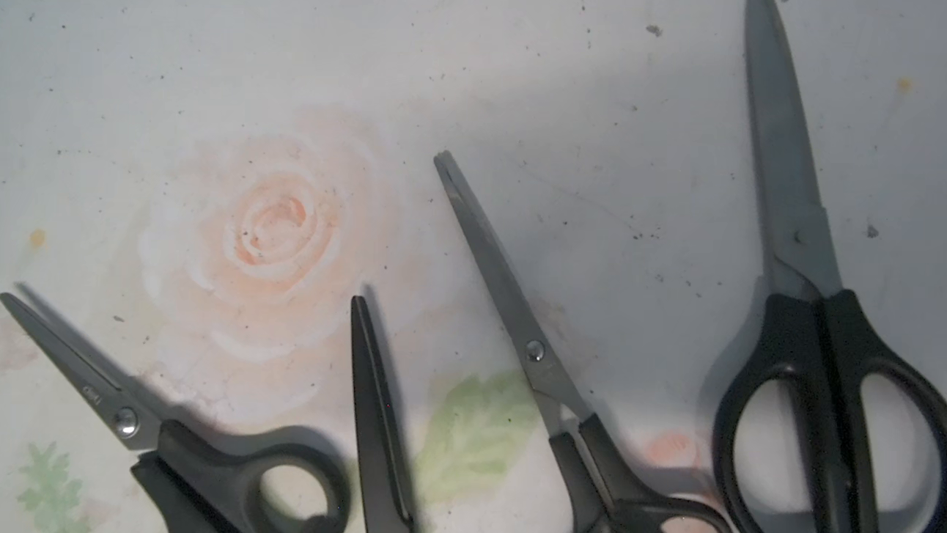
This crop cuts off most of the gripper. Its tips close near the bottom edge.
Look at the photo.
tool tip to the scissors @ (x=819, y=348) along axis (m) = 0.057
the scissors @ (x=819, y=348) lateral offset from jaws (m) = right: 0.106
